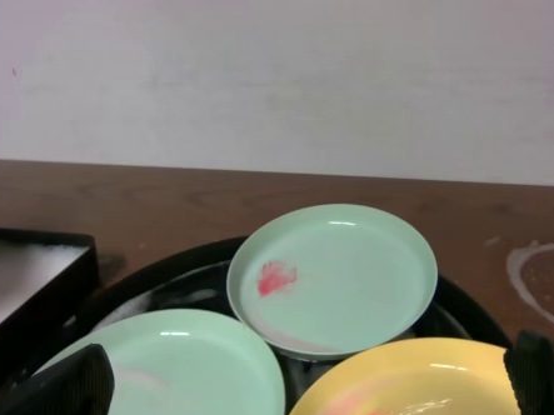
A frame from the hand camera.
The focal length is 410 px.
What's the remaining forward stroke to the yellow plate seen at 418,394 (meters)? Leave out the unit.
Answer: 0.125
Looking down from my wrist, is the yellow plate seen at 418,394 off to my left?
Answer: No.
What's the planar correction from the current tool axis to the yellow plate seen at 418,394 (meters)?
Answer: 0.078 to the right, 0.143 down
